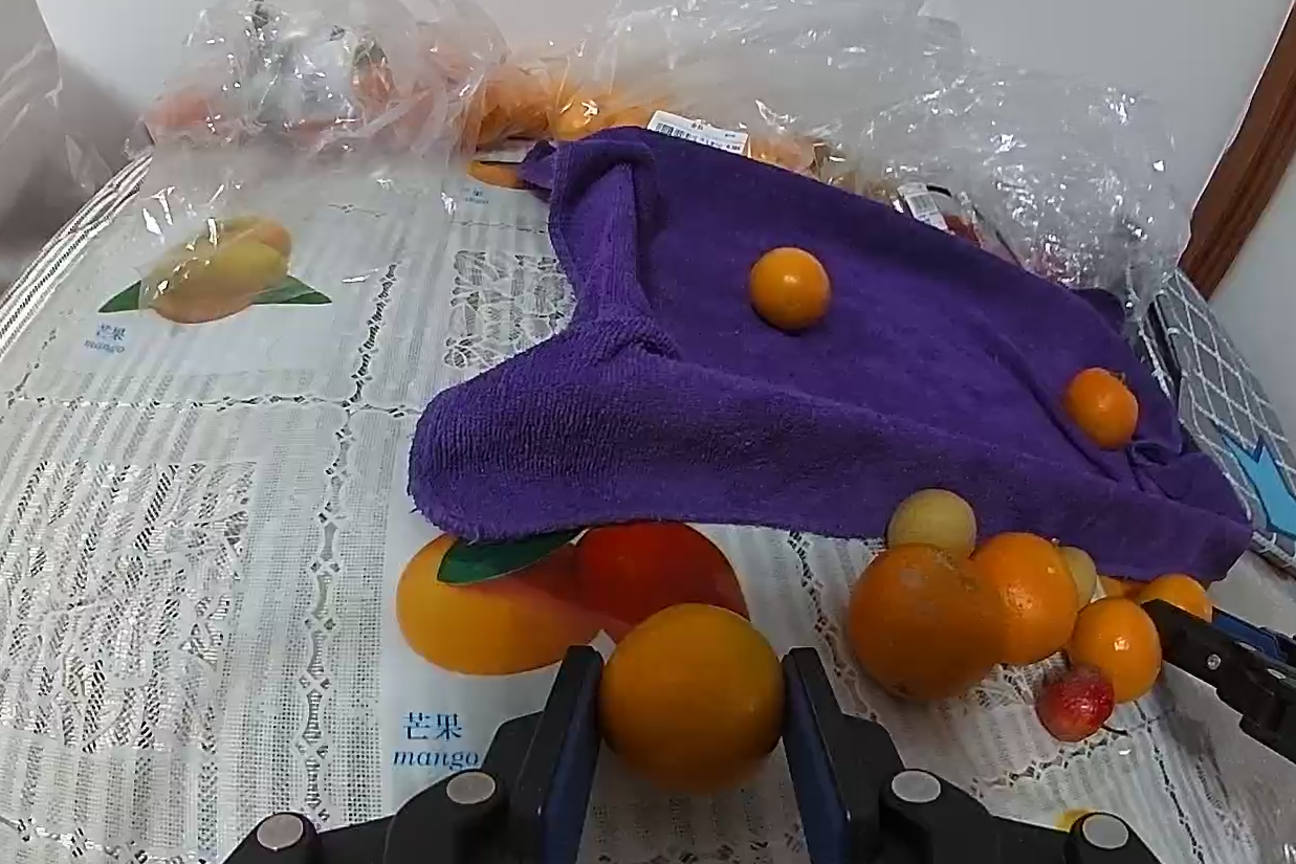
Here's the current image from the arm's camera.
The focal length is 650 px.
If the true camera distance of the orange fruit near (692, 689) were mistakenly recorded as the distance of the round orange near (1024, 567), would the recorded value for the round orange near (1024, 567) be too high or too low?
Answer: Too low.
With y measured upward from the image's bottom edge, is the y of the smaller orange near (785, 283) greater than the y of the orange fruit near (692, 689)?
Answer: Yes.
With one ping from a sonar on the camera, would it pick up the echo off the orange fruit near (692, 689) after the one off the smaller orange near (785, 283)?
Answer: No.
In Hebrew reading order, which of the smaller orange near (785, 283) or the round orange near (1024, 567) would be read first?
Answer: The round orange.
